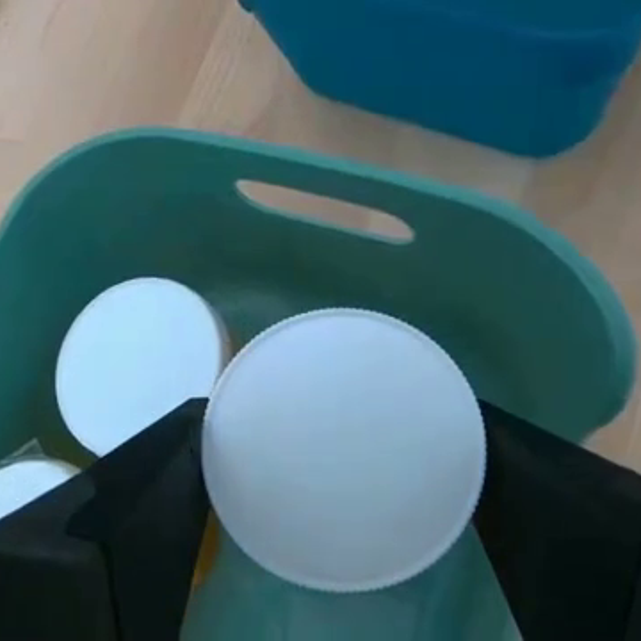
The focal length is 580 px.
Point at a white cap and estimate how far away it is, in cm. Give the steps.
Pixel: (344, 442)
Endpoints: (203, 450), (483, 450)
Size in the image = 483 - 203 = 280 px
Actual size: about 4.4 cm
Depth = focal length * actual size / size in the image = 580 * 4.4 / 280 = 9.1 cm
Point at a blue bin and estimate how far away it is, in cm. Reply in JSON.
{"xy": [490, 70], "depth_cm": 15.0}
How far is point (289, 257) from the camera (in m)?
0.164
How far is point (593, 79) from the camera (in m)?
0.141
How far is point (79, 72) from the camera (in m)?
0.265
